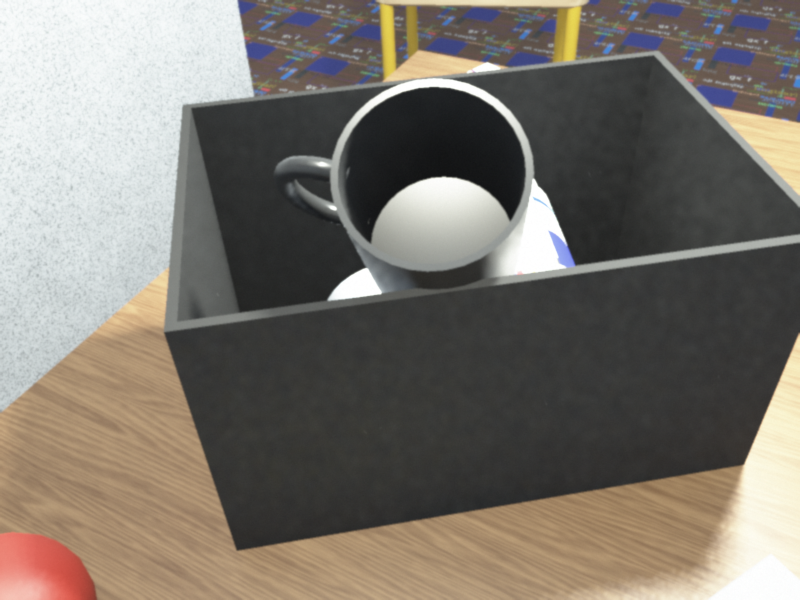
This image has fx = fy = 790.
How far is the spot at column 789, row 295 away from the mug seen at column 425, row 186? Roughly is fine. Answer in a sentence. The spot at column 789, row 295 and the mug seen at column 425, row 186 are 19 cm apart.
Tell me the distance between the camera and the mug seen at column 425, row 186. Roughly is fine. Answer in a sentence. In camera coordinates, the mug seen at column 425, row 186 has a depth of 42 cm.
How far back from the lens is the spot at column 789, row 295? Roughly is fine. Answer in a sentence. The spot at column 789, row 295 appears at a camera distance of 37 cm.
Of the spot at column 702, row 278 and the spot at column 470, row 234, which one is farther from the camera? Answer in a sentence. Of the spot at column 470, row 234 and the spot at column 702, row 278, the one with the larger depth is the spot at column 470, row 234.
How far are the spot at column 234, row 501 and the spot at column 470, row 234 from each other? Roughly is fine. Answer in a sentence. In the real scene, the spot at column 234, row 501 and the spot at column 470, row 234 are separated by 19 cm, point to point.
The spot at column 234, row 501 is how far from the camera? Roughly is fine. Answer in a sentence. The estimated depth of the spot at column 234, row 501 from the camera is 41 cm.
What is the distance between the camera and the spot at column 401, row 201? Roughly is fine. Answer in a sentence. The distance between the lens and the spot at column 401, row 201 is 42 cm.
